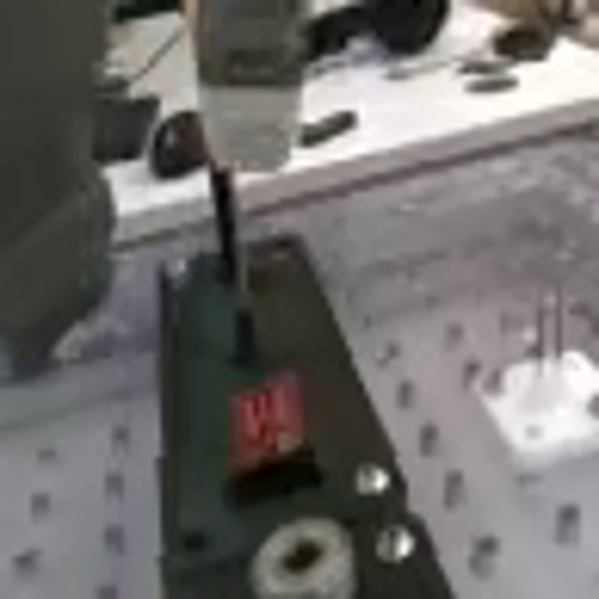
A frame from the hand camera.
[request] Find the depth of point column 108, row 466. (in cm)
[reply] Its depth is about 30 centimetres.
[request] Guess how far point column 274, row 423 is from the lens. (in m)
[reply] It's roughly 0.26 metres from the lens.
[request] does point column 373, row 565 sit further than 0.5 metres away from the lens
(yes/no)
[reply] no
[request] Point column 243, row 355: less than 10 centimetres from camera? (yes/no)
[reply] no
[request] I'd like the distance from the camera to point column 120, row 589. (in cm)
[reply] Point column 120, row 589 sits about 25 centimetres away.
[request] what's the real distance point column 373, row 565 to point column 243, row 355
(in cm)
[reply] I get 11 centimetres.
